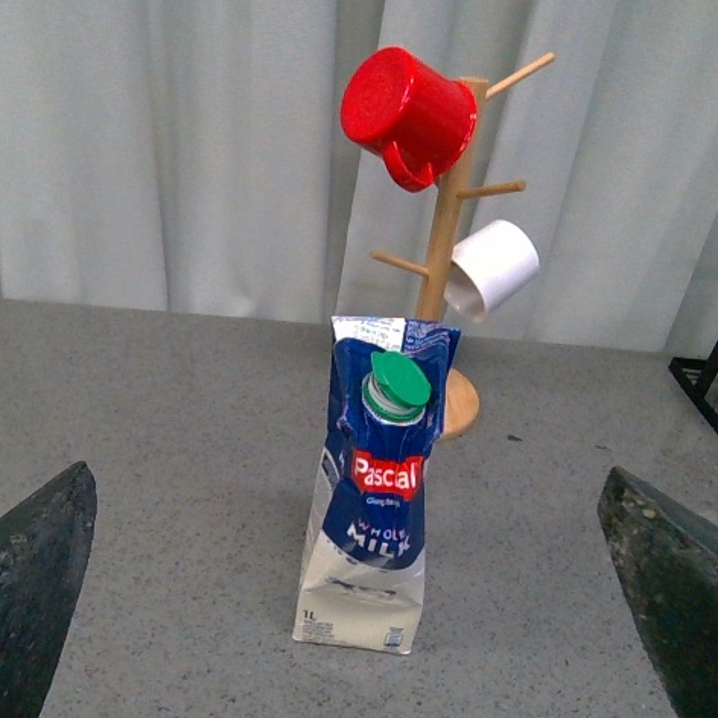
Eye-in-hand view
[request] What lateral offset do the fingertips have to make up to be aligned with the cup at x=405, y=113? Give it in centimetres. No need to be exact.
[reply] right 7 cm
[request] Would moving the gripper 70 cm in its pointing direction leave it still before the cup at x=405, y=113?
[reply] no
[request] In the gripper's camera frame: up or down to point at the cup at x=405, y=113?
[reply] up
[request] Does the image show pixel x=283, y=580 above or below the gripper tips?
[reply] below
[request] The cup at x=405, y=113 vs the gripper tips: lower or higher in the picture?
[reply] higher
